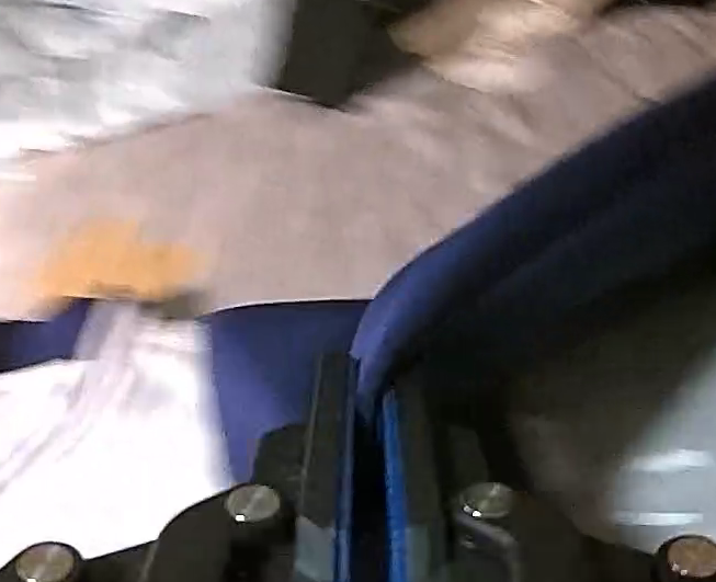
[request] Which is closest to the camera between pixel <264, 50> and pixel <609, 562>?
[reply] pixel <609, 562>
[request] Guess how far pixel <166, 350> is from the lens.
[reply] 31.3 cm
[request] Estimate the true distance between pixel <609, 562> and pixel <63, 145>.
[reply] 64.3 cm
[request] What's the camera depth reading for pixel <234, 145>?
[reply] 50.5 cm
[request] What's the z-distance of pixel <311, 258> from the camera?
[reply] 36.2 cm
[request] Distance of pixel <133, 190> from the lens?
[reply] 50.2 cm
